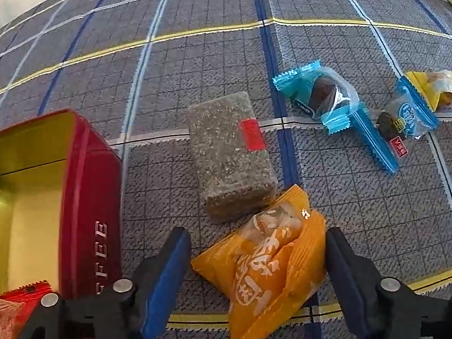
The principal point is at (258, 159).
Input: pos of the orange snack packet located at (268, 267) relative to cam, x right, y down, z forward, in millimeters
Output: (4, 38, 93)
